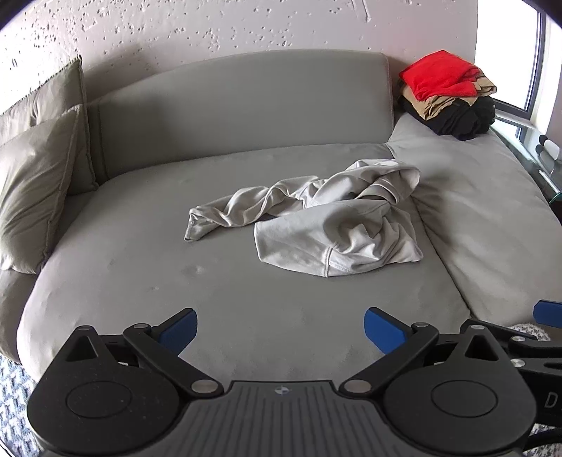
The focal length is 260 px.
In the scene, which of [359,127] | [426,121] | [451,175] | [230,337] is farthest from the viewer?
[359,127]

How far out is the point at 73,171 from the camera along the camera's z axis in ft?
1.880

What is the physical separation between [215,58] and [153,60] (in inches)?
9.37

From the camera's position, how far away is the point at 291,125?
596mm

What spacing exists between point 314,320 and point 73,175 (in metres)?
0.794

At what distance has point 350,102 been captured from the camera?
562mm

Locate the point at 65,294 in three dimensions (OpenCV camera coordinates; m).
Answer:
(-0.390, 0.080, 0.341)

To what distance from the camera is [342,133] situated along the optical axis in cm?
59.5

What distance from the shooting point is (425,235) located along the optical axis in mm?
385

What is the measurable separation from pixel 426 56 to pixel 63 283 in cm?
100.9

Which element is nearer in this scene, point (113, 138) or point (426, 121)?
point (426, 121)

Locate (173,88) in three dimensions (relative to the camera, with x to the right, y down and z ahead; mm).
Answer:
(-298, -434, 561)

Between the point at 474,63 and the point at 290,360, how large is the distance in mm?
988

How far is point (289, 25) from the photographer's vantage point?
1.724 ft

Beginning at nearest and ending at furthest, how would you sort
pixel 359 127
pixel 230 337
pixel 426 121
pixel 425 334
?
pixel 425 334 < pixel 230 337 < pixel 426 121 < pixel 359 127

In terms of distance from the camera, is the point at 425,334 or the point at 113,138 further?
the point at 113,138

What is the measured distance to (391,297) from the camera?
28.9 cm

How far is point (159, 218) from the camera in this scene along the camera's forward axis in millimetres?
454

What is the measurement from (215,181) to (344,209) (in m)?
0.315

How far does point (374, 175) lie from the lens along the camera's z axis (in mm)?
365

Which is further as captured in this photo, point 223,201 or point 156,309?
point 223,201

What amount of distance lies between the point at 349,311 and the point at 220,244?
21.4 centimetres

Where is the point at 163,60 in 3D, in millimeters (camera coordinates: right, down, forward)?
(-372, -578, 582)
